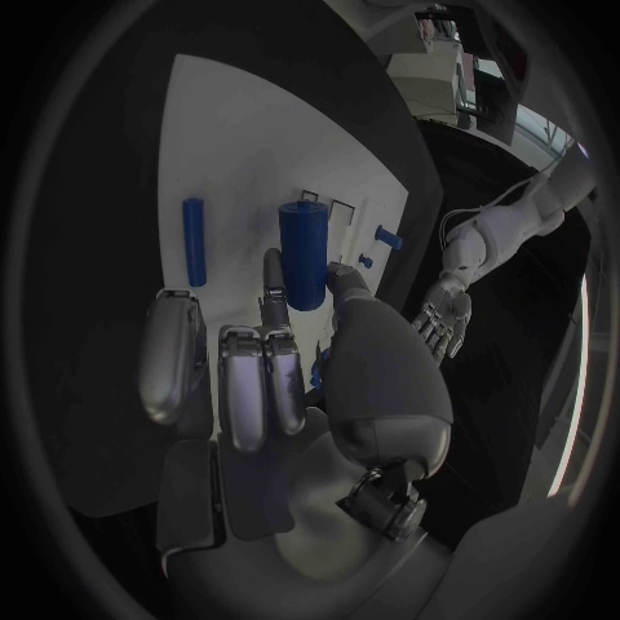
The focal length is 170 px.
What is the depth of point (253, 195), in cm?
12.5
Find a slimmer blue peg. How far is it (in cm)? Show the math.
Position in the image: (194, 239)
Edge pixels: (192, 198), (196, 287)
Size in pixels = √((196 - 192)² + (287 - 198)²) = 89 px
Real size ≈ 5.0 cm
Distance from the camera = focal length × real size / size in pixels = 170 × 5.0 / 89 = 9.6 cm
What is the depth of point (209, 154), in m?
0.090
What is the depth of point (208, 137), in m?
0.084
